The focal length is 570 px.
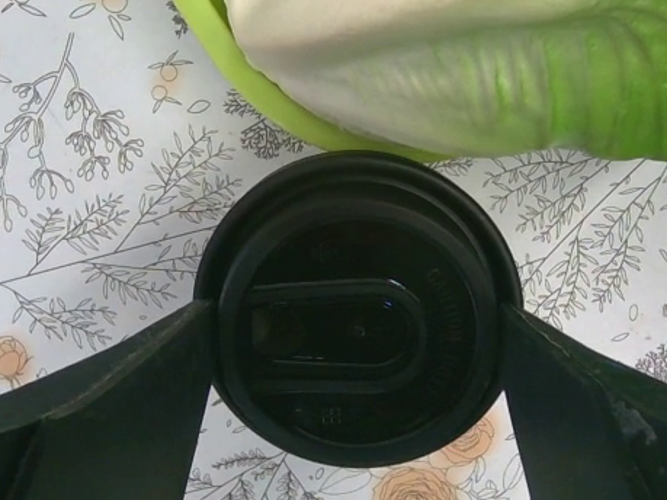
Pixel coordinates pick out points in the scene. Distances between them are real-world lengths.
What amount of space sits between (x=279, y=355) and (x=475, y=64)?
8.5 cm

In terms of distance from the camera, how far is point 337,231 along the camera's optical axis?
141 millimetres

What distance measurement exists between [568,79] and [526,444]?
76mm

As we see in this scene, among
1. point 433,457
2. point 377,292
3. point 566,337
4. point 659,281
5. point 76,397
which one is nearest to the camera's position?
point 76,397

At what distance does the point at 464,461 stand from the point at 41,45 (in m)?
0.255

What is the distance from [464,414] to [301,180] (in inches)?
2.86

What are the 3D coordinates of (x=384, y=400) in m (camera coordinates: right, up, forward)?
(0.013, -0.038, 0.146)

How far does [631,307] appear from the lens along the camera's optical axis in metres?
0.242

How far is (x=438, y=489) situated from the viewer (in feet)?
0.873

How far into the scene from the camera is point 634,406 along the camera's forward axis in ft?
0.259

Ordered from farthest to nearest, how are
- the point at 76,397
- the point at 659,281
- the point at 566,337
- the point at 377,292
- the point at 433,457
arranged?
the point at 433,457, the point at 659,281, the point at 377,292, the point at 566,337, the point at 76,397

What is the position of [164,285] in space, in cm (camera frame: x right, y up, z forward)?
(-7.3, -1.5, 25.1)

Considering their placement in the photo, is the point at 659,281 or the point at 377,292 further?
the point at 659,281

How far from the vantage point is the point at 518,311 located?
0.435ft

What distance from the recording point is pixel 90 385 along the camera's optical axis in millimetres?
90

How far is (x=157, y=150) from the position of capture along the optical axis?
0.782 feet

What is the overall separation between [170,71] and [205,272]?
11.5 centimetres

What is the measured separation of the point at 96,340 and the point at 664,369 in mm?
255

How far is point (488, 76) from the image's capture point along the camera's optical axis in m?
0.111

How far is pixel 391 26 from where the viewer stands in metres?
0.107

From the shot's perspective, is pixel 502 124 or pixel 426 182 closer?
pixel 502 124

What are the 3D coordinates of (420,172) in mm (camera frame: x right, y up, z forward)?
(22, 20, 144)

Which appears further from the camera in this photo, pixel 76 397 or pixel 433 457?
pixel 433 457
